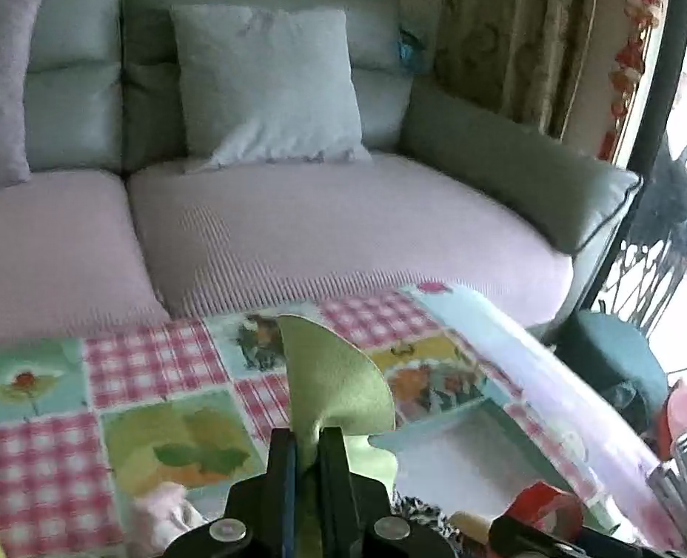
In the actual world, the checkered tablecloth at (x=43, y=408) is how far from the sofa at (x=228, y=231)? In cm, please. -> 37.8 cm
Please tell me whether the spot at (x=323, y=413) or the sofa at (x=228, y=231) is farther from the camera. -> the sofa at (x=228, y=231)
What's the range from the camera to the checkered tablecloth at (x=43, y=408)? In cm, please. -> 30.5 cm
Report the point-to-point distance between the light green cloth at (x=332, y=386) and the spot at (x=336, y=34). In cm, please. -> 102.3 cm
